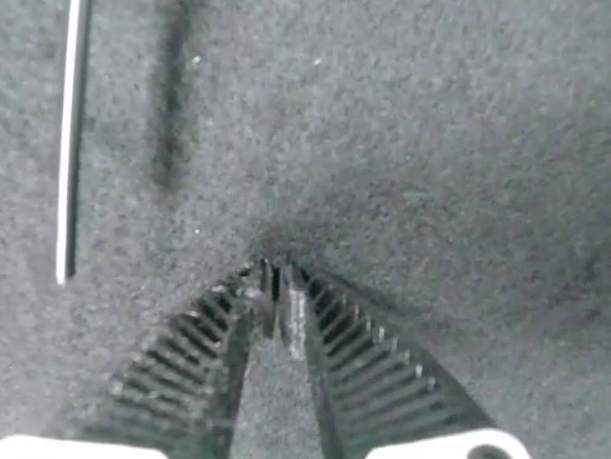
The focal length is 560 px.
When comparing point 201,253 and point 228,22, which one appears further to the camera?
point 201,253

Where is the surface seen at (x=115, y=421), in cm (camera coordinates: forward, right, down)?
(8.1, -2.6, 2.7)

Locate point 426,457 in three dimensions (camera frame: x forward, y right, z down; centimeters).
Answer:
(7.2, 1.5, 2.8)

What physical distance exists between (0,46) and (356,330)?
3.28 inches

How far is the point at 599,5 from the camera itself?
9.3 cm

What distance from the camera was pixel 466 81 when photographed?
0.101 meters

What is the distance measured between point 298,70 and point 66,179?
50mm

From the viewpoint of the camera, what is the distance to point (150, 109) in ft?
0.351

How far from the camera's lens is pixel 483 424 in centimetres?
7.9

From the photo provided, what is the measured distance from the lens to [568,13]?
94mm

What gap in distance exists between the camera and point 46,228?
0.393 ft

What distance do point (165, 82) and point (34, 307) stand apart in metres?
0.061

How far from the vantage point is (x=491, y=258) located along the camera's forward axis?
0.115 m

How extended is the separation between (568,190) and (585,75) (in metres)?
0.022

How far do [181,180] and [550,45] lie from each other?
0.073m

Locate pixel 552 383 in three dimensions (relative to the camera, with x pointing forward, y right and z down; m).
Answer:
(0.125, 0.054, 0.034)

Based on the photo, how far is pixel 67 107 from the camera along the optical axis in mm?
105

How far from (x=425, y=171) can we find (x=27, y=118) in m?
0.078

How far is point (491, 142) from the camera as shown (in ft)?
0.344
